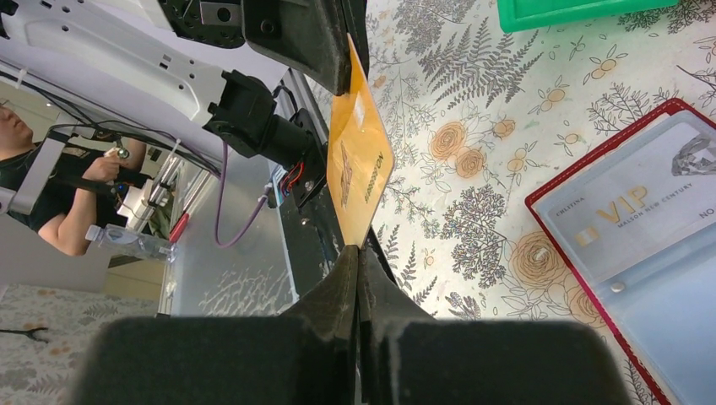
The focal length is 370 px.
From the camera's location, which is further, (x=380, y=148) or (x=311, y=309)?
(x=380, y=148)

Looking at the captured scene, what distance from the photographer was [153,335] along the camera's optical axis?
1.28 inches

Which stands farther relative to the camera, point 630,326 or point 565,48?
point 565,48

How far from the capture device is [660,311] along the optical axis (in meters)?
0.179

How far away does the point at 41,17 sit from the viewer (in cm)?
33.7

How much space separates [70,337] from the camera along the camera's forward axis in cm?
188.5

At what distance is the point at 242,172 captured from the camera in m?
0.737

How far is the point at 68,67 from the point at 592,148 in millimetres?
813

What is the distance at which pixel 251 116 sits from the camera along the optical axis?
0.455 metres

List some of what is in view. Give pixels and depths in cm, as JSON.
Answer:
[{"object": "gold card", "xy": [358, 161], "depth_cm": 12.6}, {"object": "card holder", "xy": [676, 321], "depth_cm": 17.3}, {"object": "pale VIP card", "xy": [626, 207], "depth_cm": 20.3}]

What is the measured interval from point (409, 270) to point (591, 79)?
20.2 centimetres

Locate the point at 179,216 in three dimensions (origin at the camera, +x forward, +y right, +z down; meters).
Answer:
(0.992, -0.497, 0.026)

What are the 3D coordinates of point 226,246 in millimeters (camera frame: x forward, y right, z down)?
(636, -235, 70)

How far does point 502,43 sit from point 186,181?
99.8cm

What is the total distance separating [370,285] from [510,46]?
31.5 centimetres

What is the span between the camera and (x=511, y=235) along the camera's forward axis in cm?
26.2

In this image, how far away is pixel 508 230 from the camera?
0.868 ft

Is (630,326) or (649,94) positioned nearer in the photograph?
(630,326)
